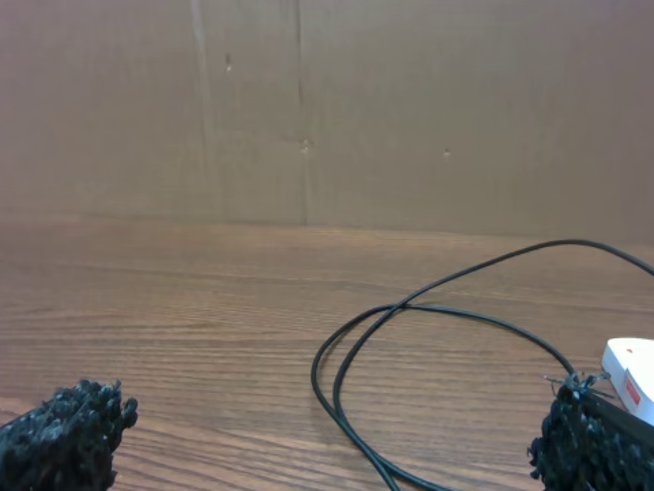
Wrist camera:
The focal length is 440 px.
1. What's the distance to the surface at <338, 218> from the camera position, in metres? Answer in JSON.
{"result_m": 0.643}
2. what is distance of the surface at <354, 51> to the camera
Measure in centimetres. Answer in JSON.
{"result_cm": 54.9}
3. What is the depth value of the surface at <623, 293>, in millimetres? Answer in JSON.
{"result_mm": 456}
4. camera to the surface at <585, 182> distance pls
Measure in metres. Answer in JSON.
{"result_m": 0.553}
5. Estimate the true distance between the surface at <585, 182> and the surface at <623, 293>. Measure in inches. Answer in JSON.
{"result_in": 6.5}
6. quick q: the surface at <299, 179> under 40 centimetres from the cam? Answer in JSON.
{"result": false}
